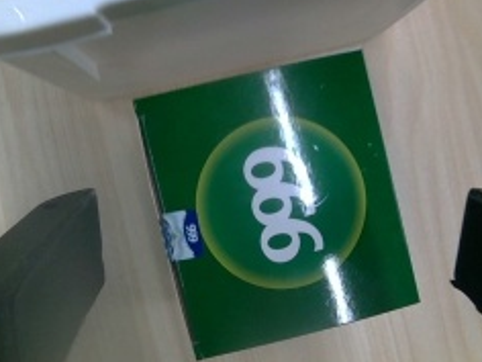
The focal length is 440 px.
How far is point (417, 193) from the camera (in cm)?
21.4
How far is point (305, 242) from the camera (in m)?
0.139
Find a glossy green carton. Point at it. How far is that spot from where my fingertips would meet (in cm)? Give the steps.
Where the fingertips would meet: pixel (275, 218), depth ~ 11.2 cm
Glossy green carton: pixel (286, 250), depth ~ 13.9 cm
Forward = object depth - fingertip depth = 13.9 - 11.2 = 2.7 cm
Right of the fingertips ~ 0.6 cm
Down from the fingertips ~ 1.2 cm
Straight-line distance = sqrt(forward**2 + right**2 + down**2) = sqrt(2.7**2 + 0.6**2 + 1.2**2) = 3.0 cm
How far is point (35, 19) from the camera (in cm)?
8.5
